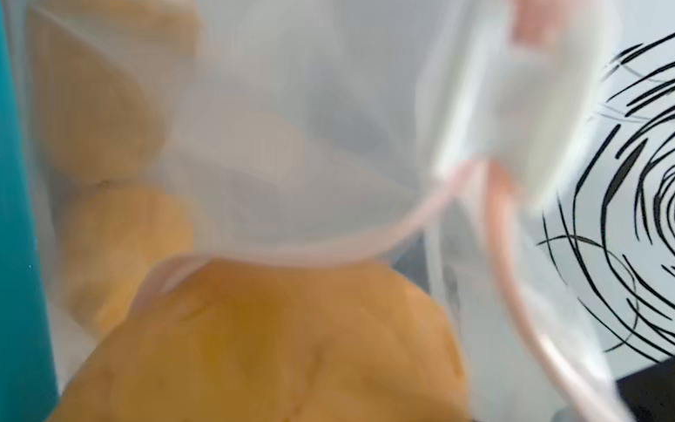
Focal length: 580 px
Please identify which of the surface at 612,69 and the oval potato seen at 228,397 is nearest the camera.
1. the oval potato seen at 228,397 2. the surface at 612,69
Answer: 1
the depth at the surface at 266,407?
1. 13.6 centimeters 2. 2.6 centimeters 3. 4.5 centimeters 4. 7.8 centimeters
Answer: 4
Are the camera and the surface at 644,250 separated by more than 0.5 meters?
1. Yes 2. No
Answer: 1
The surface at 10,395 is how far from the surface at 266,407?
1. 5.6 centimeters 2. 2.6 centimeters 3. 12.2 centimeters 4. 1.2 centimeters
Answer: 1
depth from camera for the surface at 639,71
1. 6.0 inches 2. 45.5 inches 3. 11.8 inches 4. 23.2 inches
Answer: 4
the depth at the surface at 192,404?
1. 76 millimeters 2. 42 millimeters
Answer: 1
